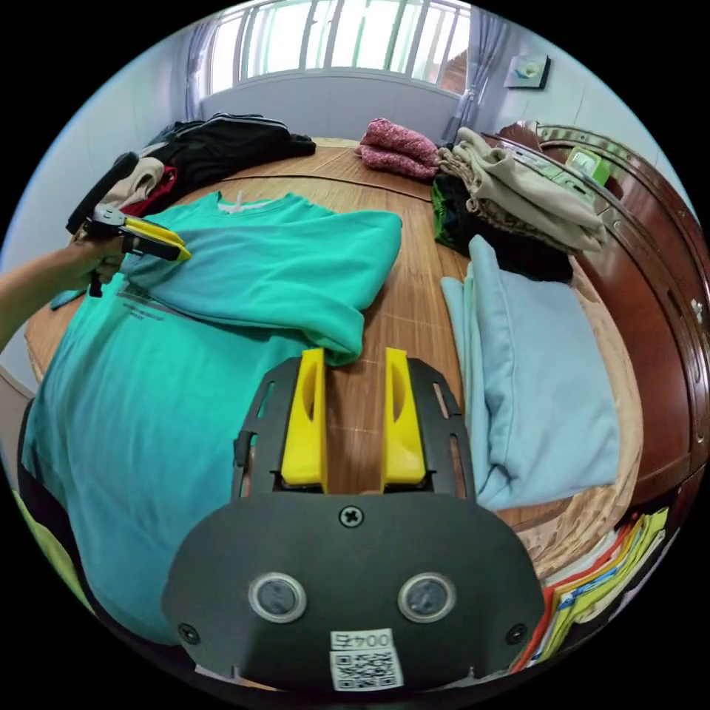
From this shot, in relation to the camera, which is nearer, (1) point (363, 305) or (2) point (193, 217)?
(1) point (363, 305)

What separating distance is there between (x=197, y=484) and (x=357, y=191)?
0.821 meters

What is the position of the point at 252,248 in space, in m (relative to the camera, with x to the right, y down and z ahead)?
(-0.208, -0.226, 0.356)

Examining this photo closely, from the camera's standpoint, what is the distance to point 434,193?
58.5cm

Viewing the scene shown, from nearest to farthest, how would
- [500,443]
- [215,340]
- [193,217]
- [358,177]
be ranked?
1. [500,443]
2. [215,340]
3. [193,217]
4. [358,177]

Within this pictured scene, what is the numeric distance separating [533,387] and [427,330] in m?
0.201

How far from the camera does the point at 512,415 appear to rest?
0.210m

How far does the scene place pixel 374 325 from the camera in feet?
1.077

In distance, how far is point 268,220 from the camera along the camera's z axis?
411 mm

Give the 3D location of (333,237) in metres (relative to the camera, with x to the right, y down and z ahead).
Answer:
(-0.039, -0.237, 0.362)

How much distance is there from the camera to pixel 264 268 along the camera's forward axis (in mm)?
329

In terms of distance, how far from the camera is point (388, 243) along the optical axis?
32.6 cm

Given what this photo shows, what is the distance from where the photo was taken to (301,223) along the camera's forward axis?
0.381 m

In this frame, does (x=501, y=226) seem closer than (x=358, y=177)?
Yes

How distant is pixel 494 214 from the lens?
1.089 feet

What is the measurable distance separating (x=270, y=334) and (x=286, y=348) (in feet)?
0.184

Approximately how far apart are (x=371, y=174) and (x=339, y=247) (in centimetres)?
63.3

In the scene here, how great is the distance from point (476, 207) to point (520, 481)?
20.12 inches

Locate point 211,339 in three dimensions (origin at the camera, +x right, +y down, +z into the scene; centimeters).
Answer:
(-22.2, -3.1, 27.6)

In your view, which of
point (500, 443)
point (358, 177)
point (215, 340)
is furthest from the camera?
point (358, 177)

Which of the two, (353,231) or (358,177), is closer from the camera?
(353,231)

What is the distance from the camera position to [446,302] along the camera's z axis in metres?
0.377

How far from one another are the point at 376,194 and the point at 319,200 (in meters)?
0.203
